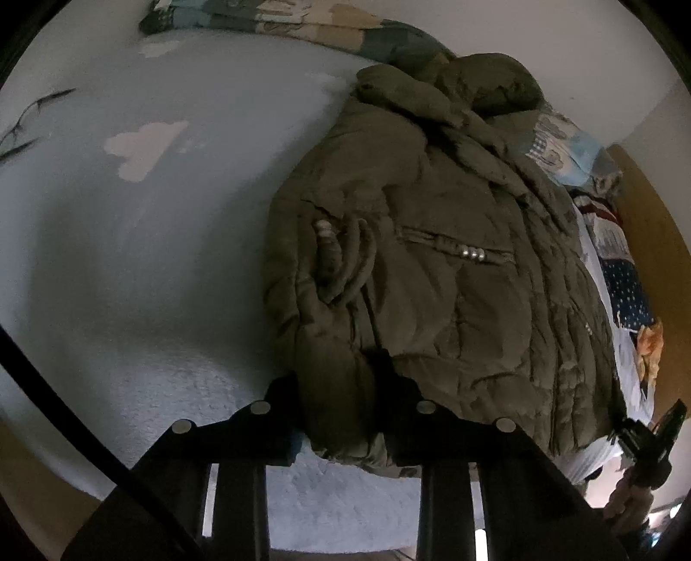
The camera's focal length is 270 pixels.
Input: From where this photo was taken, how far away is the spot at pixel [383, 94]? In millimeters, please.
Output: 242
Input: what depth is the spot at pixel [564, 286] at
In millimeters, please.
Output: 247
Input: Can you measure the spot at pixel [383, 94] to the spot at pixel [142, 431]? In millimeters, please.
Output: 371
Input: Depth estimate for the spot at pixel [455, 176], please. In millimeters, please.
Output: 243
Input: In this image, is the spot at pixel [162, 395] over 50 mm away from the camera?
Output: Yes
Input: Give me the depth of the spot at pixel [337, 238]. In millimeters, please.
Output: 151
